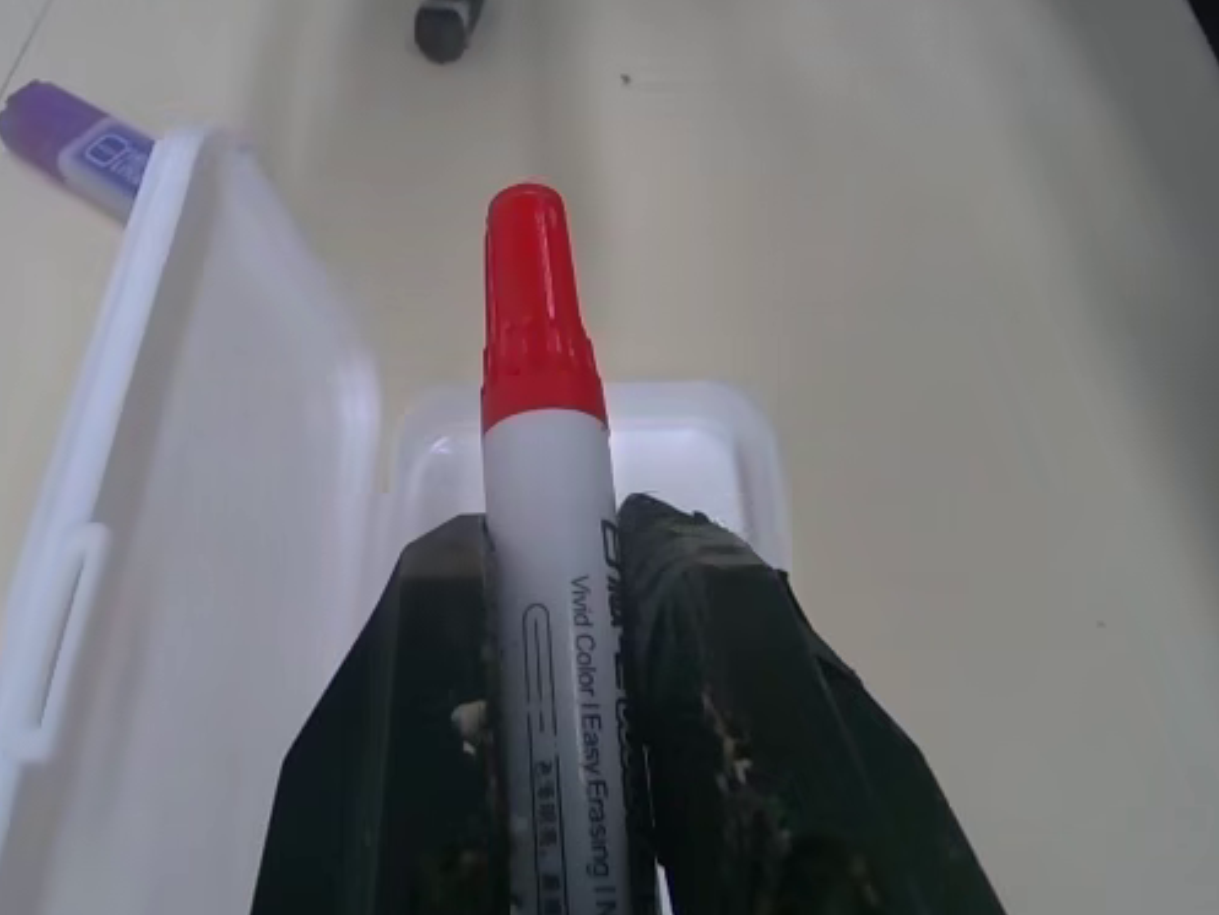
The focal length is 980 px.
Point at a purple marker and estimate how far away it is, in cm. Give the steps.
Location: (94, 153)
Opposite edges: (55, 177), (98, 108)
Span in pixels = sqrt((98 - 55)^2 + (177 - 108)^2) = 81 px
Actual span ≈ 2.8 cm
Depth = focal length * actual span / span in pixels = 980 * 2.8 / 81 = 33.9 cm
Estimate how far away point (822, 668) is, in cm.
6.9
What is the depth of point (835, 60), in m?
0.30
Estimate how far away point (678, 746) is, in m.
0.07
